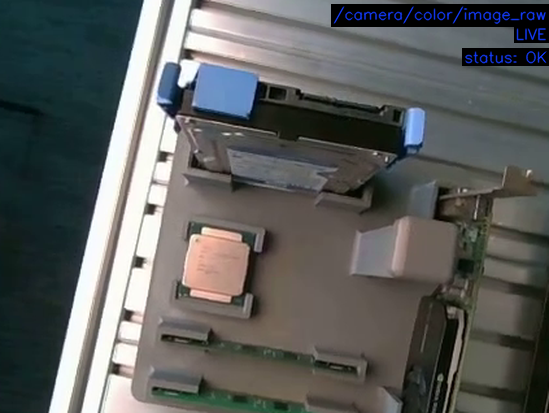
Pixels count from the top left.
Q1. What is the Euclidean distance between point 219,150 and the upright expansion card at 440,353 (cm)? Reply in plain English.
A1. roughly 17.3 cm

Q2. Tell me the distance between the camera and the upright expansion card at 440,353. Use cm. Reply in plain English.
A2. It's about 29.4 cm away.

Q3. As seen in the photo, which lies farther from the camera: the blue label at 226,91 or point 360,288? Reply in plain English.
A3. Point 360,288 is more distant.

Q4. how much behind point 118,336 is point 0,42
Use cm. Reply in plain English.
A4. Depth difference is 91.3 cm.

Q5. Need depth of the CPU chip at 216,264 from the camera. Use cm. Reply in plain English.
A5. Roughly 35.5 cm from the viewpoint.

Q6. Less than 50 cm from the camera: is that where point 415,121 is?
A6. Yes.

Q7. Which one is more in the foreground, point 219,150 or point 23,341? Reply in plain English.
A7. That would be point 219,150.

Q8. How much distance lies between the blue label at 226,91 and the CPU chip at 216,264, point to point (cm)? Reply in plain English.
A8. It's about 15.9 cm.

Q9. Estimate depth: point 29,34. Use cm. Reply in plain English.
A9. That's 128.5 cm.

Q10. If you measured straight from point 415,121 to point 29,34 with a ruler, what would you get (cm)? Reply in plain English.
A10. Somewhere around 131.7 cm.

